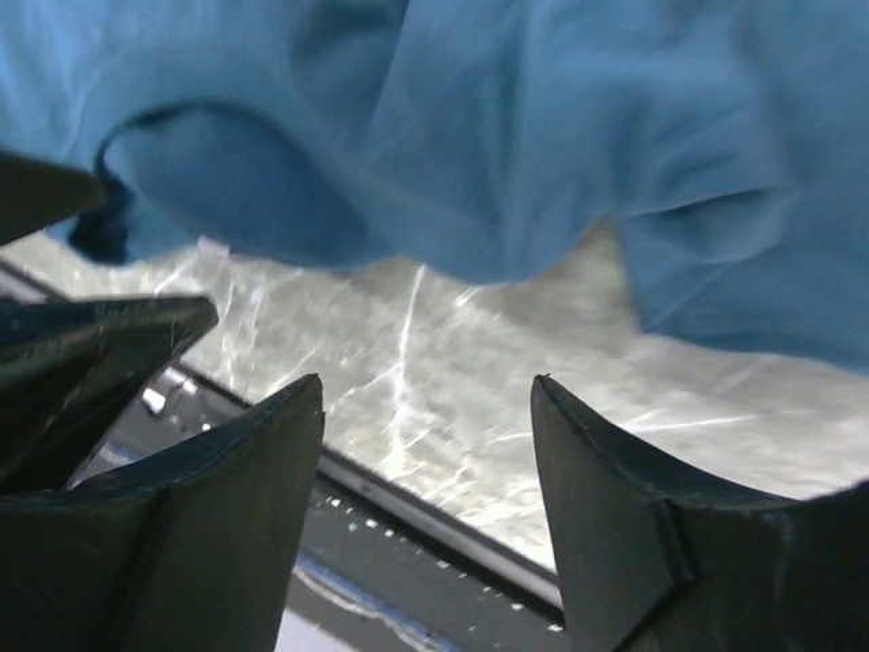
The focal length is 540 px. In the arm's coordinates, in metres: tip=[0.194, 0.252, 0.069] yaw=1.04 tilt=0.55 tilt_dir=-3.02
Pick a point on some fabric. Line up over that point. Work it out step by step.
Fabric: pixel (254, 95)
Spot straight below the gripper: (483, 314)
Offset right in the picture ≈ -0.077 m
Offset up in the picture ≈ 0.073 m
Picture right, in the arm's axes = (cos(yaw), sin(yaw)) = (cos(1.04), sin(1.04)) = (0.506, 0.862)
Picture up, in the arm's axes = (-sin(yaw), cos(yaw)) = (-0.862, 0.506)
Move = offset right × picture right + offset up × picture up = -0.077 × (0.506, 0.862) + 0.073 × (-0.862, 0.506) = (-0.102, -0.029) m
Target = tip + move = (0.194, 0.252) + (-0.102, -0.029) = (0.092, 0.223) m
Length of the move = √((-0.102)² + (-0.029)²) = 0.106 m
Lined up before moving (within 0.02 m)? 0.106 ≥ 0.02, so no
